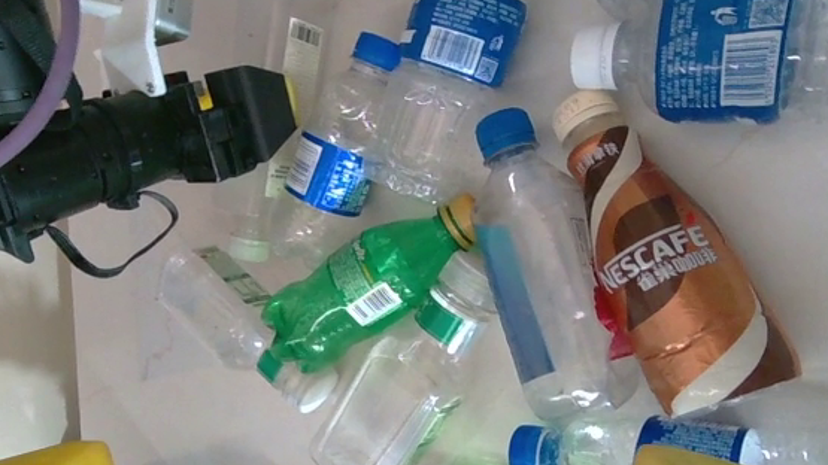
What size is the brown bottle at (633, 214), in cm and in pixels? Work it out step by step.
Real span ≈ 15.9 cm
Edges: (567, 101), (738, 395)
Apparent span = √((738 - 567)² + (395 - 101)²) = 340 px
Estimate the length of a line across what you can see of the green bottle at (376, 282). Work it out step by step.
Real span ≈ 5.5 cm
Edges: (350, 245), (402, 318)
Apparent span = √((402 - 350)² + (318 - 245)²) = 90 px
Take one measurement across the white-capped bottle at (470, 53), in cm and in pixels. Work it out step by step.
Real span ≈ 6.1 cm
Edges: (403, 35), (510, 64)
Apparent span = √((510 - 403)² + (64 - 35)²) = 111 px
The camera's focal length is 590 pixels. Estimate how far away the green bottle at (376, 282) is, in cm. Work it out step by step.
Distance = focal length × real span / apparent span = 590 × 5.5 / 90 = 36.1 cm
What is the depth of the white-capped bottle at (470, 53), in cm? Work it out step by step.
Distance = focal length × real span / apparent span = 590 × 6.1 / 111 = 32.4 cm
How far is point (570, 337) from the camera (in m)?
0.286
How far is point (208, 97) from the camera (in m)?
0.345
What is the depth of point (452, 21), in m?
0.306
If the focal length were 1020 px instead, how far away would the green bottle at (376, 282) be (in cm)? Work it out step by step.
Distance = focal length × real span / apparent span = 1020 × 5.5 / 90 = 62.3 cm
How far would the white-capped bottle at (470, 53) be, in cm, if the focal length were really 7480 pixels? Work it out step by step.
Distance = focal length × real span / apparent span = 7480 × 6.1 / 111 = 411.1 cm
